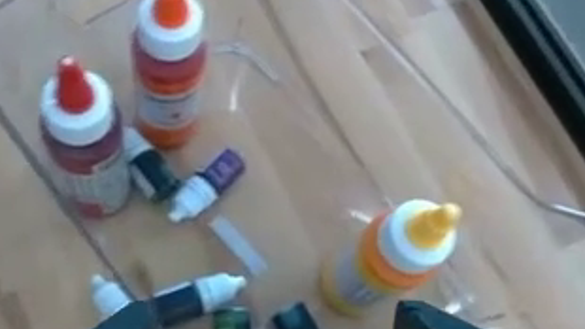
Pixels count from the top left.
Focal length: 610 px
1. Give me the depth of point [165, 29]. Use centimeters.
around 26.0cm
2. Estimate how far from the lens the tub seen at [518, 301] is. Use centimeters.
around 35.3cm
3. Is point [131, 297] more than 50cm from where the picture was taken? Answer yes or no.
no
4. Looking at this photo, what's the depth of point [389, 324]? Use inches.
around 13.0in
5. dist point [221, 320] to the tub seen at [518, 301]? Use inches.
around 6.7in
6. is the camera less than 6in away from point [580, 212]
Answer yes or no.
no
